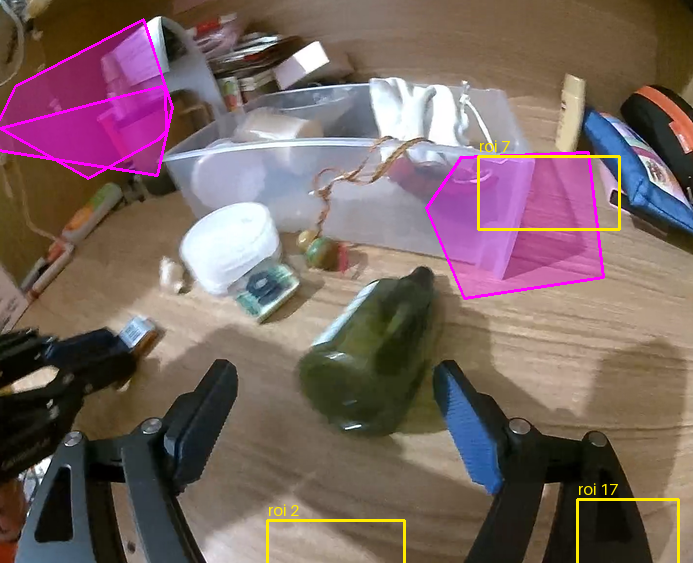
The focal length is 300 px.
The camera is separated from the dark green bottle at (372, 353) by 9.5 cm.
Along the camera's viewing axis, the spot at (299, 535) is 8.8 cm out.
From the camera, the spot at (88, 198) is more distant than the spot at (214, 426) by 23.5 cm.
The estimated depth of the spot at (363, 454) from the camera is 11.1 cm.
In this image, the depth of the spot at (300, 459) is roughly 11.2 cm.
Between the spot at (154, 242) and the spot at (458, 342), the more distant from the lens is the spot at (154, 242).
